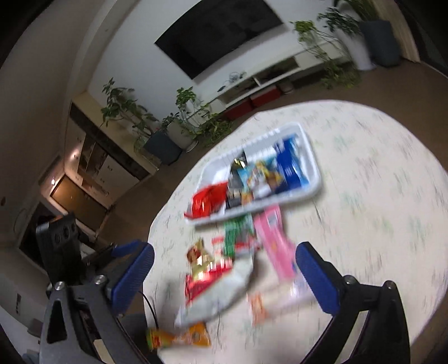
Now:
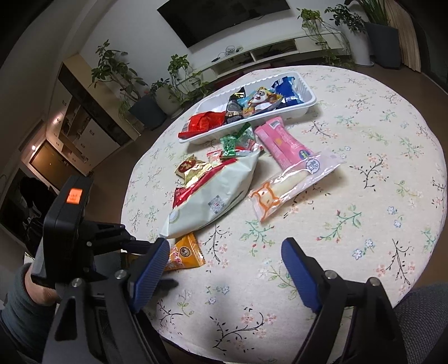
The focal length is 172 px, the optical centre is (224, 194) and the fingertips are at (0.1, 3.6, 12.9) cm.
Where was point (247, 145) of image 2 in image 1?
[247, 240]
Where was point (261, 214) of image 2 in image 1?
[253, 319]
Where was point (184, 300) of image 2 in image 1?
out of view
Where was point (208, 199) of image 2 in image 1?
[210, 302]
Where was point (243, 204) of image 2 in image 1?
[242, 303]
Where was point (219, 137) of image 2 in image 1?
[223, 221]
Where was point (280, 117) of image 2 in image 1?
[278, 208]
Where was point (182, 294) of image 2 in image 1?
out of view
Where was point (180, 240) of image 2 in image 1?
[192, 328]
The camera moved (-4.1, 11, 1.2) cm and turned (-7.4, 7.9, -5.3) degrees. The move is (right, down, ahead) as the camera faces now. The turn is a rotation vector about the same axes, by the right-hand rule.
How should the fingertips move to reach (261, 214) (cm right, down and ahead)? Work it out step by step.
In image 1: (253, 319)
Lens distortion: too large to triangulate
Depth by eye ~ 17.3 cm
Right of the camera = (x - centre x) * depth / focal length = (261 - 224) * 17.3 / 172 = 3.7 cm
Down from the camera = (y - centre y) * depth / focal length = (214 - 194) * 17.3 / 172 = 2.0 cm
Offset = (right, down, depth) - fingertips = (3.7, 2.0, 17.3) - (0.1, 3.6, 12.9) = (3.6, -1.6, 4.4) cm
If I closed now, would that point be between the fingertips? no
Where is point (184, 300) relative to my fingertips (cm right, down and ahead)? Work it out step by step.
In image 1: out of view, so can't triangulate
Depth by eye ~ 15.5 cm
Right of the camera ~ -4.2 cm
Down from the camera ~ 11.3 cm
Offset = (right, down, depth) - fingertips = (-4.2, 11.3, 15.5) - (0.1, 3.6, 12.9) = (-4.3, 7.7, 2.6) cm
If I closed now, would that point be between the fingertips? no
